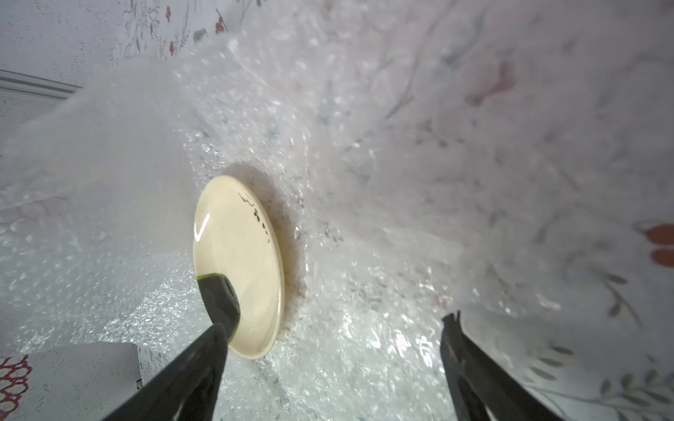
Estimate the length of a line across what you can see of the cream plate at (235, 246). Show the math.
Real size: about 15.6 cm
Edges: (214, 178), (263, 355)
Size in the image = sqrt((263 - 214)^2 + (355 - 178)^2) = 184 px
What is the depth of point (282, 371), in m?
0.21
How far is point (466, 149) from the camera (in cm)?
10.5
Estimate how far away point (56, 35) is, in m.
0.49
